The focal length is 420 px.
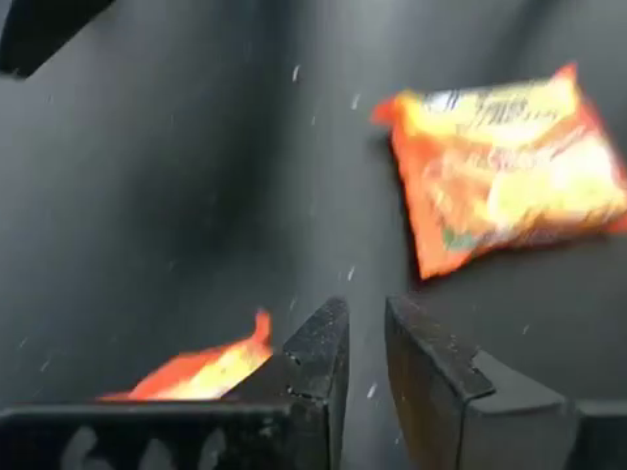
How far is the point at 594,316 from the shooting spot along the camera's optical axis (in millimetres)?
236

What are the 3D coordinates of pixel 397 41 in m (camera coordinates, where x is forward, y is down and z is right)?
(0.318, -0.147, 0.064)

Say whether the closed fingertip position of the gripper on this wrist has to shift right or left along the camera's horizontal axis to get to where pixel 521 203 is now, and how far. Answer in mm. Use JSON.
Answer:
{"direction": "right", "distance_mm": 98}

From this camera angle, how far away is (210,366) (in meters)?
0.19

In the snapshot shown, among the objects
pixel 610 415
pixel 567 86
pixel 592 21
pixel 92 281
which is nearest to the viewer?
pixel 610 415

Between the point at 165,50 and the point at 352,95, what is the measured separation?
13.5 centimetres

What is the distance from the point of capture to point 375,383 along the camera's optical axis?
0.21m

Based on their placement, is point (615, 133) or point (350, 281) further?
point (615, 133)

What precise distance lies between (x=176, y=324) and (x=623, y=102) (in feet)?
1.15

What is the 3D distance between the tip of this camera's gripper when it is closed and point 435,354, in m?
0.04

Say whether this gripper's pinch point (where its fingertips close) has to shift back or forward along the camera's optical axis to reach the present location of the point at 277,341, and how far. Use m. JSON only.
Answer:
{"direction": "forward", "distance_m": 0.113}

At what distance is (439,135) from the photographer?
0.24 metres

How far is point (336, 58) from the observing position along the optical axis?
0.31 metres

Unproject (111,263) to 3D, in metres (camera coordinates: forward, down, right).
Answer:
(0.234, 0.015, -0.110)

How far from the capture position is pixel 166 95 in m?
0.28

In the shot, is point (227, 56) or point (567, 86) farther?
point (227, 56)

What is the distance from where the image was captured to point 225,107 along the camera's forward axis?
0.28 meters

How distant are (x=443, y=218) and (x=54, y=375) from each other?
21.3 centimetres

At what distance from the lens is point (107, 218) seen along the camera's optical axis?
0.24 meters

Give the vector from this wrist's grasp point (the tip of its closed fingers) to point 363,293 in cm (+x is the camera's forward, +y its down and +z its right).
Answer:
(12.7, 1.2, 1.4)

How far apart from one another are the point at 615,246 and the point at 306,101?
22.1 cm

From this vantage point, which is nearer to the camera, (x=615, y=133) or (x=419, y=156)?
(x=419, y=156)

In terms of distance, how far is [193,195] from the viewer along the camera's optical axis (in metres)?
0.26

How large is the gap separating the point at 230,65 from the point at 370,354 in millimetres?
216

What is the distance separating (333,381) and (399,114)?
0.723ft

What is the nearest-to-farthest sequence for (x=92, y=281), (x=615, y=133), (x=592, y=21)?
1. (x=92, y=281)
2. (x=615, y=133)
3. (x=592, y=21)

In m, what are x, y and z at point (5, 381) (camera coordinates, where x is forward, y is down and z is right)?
(0.206, 0.071, -0.147)
